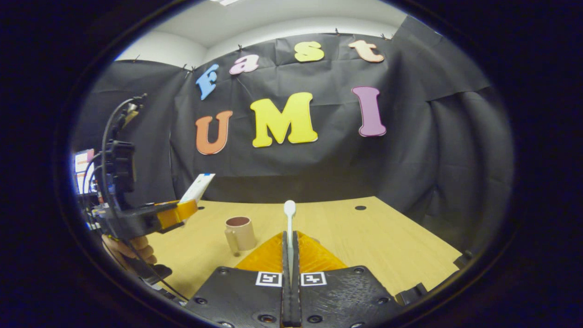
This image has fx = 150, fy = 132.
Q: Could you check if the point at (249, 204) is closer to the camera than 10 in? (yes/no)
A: No.
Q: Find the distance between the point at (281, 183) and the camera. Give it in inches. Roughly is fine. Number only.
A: 32
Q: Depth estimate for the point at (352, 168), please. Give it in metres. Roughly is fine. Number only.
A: 0.72
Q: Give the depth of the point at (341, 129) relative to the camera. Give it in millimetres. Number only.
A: 701
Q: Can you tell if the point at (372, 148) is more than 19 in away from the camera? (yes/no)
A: Yes.
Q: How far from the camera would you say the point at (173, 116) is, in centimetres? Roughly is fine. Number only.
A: 92
